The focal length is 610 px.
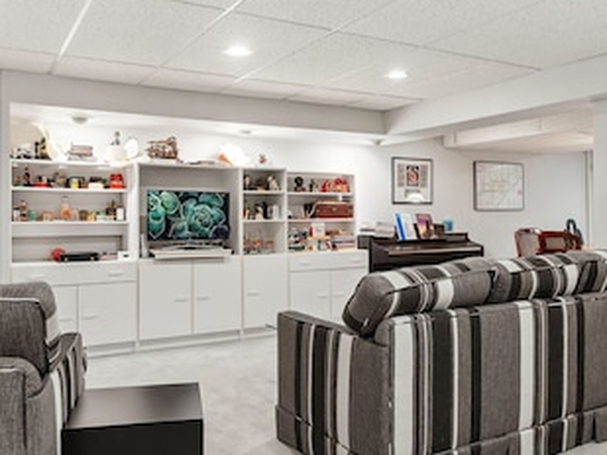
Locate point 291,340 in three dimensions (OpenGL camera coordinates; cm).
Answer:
(-5, -52, -279)

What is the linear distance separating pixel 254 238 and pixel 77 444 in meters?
4.66

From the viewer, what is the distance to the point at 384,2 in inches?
133

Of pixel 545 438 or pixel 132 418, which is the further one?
pixel 545 438

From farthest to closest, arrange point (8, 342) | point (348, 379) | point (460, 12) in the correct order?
point (460, 12) → point (348, 379) → point (8, 342)

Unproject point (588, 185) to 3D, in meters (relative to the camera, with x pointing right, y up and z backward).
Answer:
(4.55, 0.66, -9.79)

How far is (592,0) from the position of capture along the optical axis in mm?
3345

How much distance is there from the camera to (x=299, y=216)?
6858mm

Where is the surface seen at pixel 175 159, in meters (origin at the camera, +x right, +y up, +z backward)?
(-1.16, 0.61, -5.67)

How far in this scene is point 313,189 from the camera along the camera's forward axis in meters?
6.88

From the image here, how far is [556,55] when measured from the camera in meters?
4.45

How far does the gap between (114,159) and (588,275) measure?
13.8 feet

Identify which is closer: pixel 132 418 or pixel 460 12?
pixel 132 418

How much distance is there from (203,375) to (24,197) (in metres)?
2.41

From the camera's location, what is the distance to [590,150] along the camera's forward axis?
9266mm

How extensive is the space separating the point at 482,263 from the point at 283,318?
933mm

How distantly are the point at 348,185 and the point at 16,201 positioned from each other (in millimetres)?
3433

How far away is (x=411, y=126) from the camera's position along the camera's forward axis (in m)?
6.31

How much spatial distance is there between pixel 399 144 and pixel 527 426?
5.28m

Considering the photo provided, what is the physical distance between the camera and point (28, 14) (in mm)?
3503

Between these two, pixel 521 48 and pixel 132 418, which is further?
pixel 521 48

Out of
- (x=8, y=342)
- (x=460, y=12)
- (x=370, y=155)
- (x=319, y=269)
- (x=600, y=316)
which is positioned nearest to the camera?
(x=8, y=342)

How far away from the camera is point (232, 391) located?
12.9 ft
